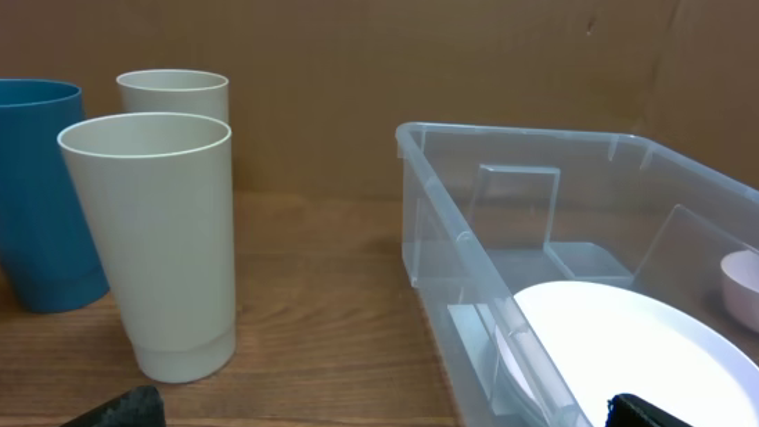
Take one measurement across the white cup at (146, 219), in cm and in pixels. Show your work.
Physical size ~ 17.6 cm
Edges: (144, 114), (151, 377)
Size in pixels = sqrt((151 - 144)**2 + (377 - 114)**2) = 263 px
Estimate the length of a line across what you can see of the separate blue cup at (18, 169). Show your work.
Physical size ~ 17.8 cm
Edges: (6, 79), (38, 311)
Size in pixels = sqrt((38 - 6)**2 + (311 - 79)**2) = 234 px
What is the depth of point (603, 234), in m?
0.52
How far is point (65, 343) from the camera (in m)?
0.33
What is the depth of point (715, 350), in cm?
33.8
